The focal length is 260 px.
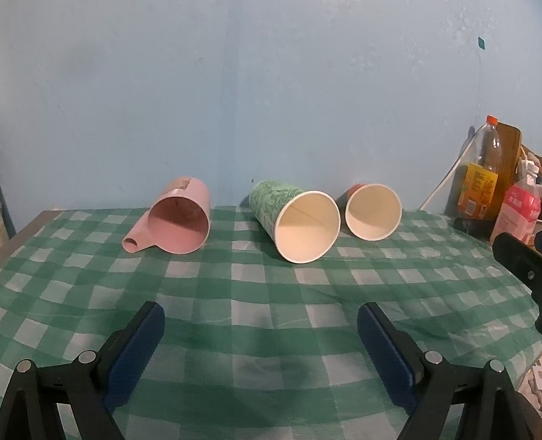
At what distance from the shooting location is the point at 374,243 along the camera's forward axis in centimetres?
36.1

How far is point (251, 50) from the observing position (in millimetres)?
325

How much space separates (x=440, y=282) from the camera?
277 millimetres

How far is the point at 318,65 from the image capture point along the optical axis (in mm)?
350

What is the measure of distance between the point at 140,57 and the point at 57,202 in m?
0.30

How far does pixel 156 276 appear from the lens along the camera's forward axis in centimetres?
23.9

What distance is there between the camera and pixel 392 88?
1.253ft

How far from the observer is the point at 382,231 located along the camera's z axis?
0.38m

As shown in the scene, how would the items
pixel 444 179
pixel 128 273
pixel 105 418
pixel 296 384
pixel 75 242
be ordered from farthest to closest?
pixel 444 179, pixel 75 242, pixel 128 273, pixel 296 384, pixel 105 418

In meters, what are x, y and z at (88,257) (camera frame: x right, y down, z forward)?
(-0.218, 0.043, 0.248)

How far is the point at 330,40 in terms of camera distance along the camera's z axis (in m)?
0.33

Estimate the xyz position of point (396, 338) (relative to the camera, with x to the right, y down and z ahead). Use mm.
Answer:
(46, 42, 77)

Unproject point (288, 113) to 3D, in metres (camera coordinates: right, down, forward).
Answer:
(0.029, -0.168, 0.379)

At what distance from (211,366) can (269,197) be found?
0.21 m

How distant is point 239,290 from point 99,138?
13.10 inches

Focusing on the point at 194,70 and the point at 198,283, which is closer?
the point at 198,283

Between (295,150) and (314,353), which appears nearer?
(314,353)

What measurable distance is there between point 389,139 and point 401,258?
0.753ft

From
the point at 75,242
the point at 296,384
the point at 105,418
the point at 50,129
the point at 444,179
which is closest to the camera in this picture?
the point at 105,418

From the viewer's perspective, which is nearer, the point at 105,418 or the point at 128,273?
the point at 105,418

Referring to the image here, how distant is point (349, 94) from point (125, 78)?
0.36 metres

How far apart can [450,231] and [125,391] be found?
56.1cm

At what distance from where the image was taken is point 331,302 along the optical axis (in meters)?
0.24
